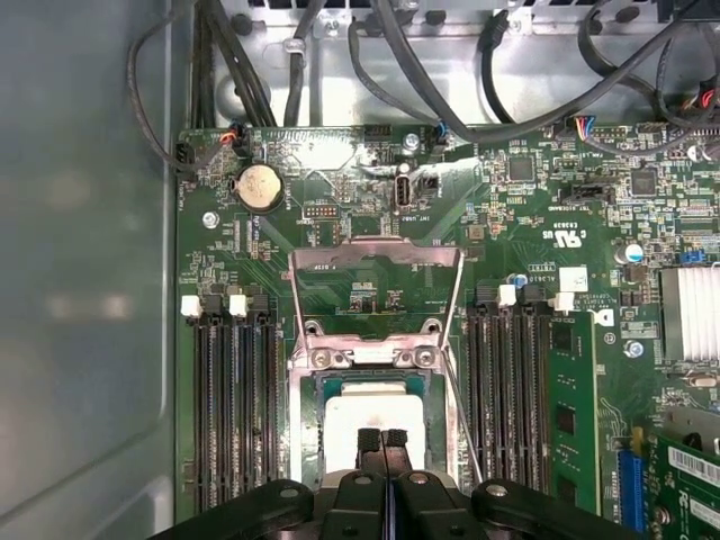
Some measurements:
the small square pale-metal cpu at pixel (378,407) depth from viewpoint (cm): 19.4
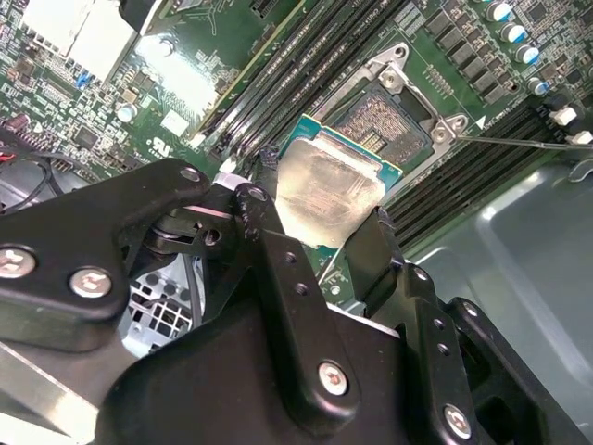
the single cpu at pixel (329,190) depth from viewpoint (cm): 14.3
